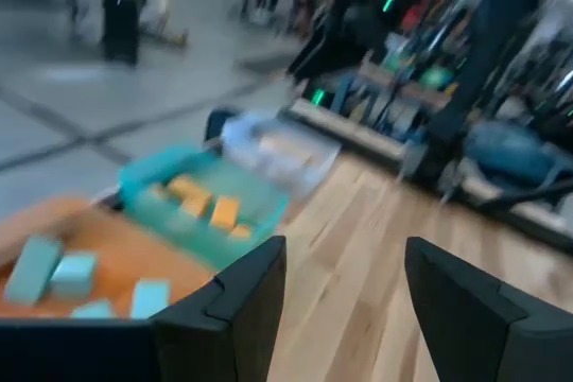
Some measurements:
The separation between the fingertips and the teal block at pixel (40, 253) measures 34.4 centimetres.
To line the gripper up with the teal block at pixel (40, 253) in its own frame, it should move 27.3 centimetres to the left and 10.5 centimetres down.
